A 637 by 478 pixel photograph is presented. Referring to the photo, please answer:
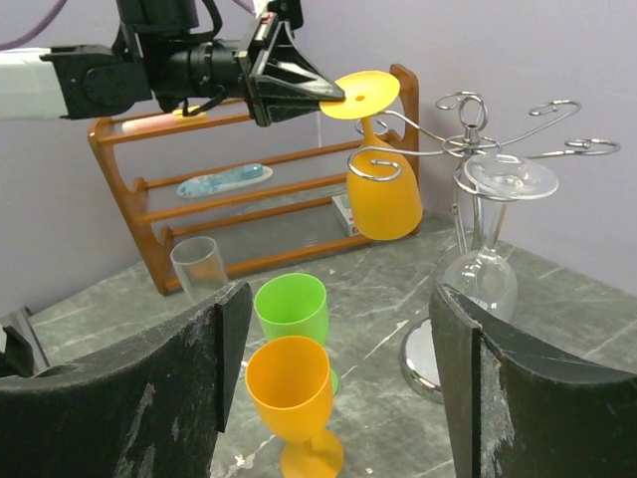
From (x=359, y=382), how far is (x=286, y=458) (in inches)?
5.27

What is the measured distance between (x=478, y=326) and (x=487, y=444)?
0.03 meters

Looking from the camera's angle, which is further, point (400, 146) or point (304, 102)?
point (400, 146)

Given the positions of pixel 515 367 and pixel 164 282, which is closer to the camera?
pixel 515 367

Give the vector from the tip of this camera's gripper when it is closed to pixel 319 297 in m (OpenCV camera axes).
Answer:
(-0.005, 0.050, 0.361)

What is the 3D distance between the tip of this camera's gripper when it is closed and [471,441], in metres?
0.07

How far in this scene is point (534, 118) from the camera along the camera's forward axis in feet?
2.12

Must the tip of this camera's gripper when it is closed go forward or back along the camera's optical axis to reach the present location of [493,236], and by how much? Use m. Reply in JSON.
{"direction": "forward", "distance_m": 0.190}

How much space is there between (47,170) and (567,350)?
86.4 cm

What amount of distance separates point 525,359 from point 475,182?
257 millimetres

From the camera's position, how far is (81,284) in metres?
0.86

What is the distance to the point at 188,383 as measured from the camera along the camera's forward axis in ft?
0.32

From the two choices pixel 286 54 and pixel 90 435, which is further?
pixel 286 54

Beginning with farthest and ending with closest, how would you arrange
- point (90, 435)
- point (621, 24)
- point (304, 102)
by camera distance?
1. point (621, 24)
2. point (304, 102)
3. point (90, 435)

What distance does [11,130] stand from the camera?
2.330 ft

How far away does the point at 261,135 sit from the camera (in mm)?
999

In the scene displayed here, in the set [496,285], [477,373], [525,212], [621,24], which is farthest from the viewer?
[525,212]

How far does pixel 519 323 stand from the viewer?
0.63m

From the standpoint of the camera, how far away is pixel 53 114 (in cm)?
41.0

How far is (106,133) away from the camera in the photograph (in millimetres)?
635

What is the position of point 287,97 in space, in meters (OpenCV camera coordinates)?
(-0.028, -0.133, 0.407)

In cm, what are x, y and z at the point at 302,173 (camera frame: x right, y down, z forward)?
(-2.8, -12.0, 80.3)

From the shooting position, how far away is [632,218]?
594mm

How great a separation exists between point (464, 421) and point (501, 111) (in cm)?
69.4

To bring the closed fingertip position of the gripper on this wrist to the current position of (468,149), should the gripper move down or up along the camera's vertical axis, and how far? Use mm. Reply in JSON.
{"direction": "up", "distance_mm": 104}

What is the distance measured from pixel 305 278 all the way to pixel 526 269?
42.2 cm

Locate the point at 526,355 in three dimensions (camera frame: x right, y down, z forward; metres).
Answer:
(0.039, 0.022, 0.078)
